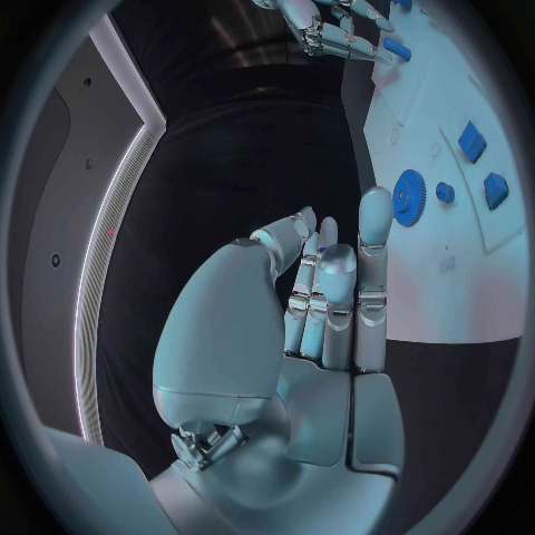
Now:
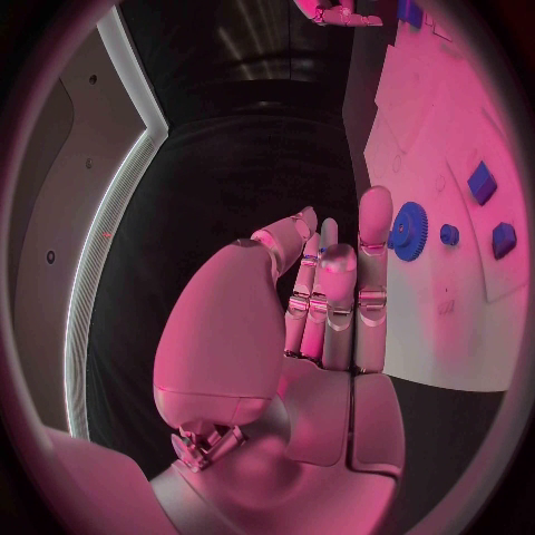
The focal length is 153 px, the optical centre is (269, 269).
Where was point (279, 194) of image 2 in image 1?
[280, 178]
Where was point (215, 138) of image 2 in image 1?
[214, 128]
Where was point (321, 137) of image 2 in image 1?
[320, 120]
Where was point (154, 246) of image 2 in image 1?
[158, 239]
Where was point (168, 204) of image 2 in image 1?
[170, 196]
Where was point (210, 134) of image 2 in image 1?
[208, 124]
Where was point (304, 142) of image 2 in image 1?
[304, 125]
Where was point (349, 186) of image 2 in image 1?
[350, 167]
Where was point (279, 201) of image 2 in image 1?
[281, 184]
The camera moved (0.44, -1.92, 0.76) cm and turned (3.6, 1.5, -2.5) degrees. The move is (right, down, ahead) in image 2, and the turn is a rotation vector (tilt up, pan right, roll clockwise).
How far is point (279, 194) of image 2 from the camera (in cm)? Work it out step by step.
Same point in image 1: (280, 178)
Lens distortion: too large to triangulate
Depth ≈ 75.0 cm
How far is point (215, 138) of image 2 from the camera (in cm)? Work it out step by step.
Same point in image 1: (214, 128)
Lens distortion: too large to triangulate
Depth ≈ 94.6 cm
